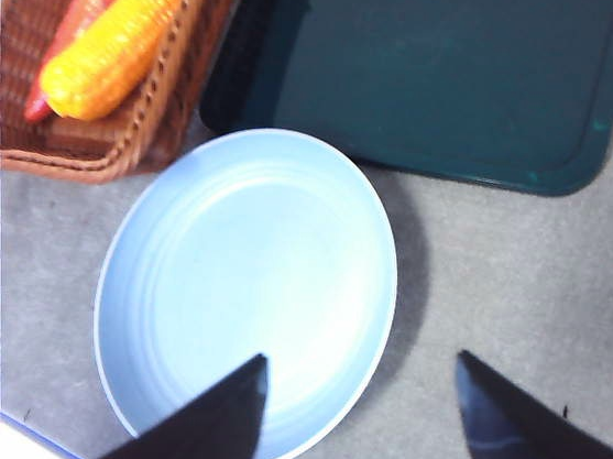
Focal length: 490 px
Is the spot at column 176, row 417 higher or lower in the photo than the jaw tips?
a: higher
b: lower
b
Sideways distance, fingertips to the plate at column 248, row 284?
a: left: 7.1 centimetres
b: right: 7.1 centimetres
a
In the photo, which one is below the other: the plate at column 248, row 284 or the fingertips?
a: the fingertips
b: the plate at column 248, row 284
a
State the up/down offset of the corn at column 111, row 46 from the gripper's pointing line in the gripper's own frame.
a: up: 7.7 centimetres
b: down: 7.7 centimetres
a
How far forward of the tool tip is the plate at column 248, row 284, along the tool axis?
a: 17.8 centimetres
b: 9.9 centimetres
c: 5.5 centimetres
a
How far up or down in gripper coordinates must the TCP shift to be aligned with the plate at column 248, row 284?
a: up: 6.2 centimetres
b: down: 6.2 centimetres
b
